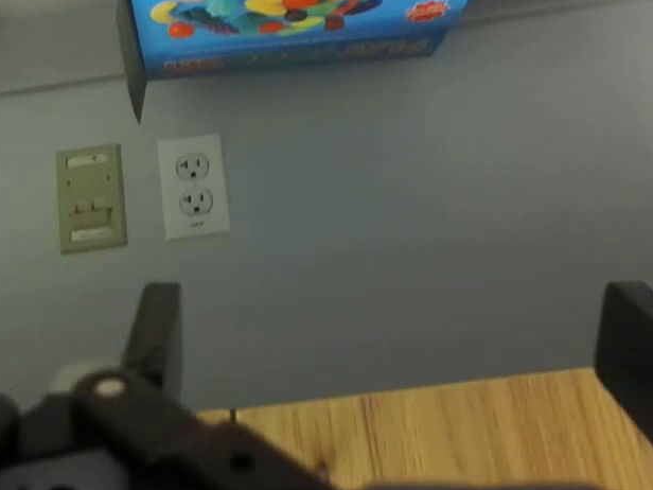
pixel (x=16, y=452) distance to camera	4.2 in
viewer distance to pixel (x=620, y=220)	31.4 in
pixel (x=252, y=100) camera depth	32.7 in
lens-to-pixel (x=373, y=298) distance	30.4 in
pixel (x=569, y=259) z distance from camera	31.0 in
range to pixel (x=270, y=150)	32.1 in
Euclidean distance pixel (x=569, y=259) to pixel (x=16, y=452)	29.0 in
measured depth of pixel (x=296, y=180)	31.7 in
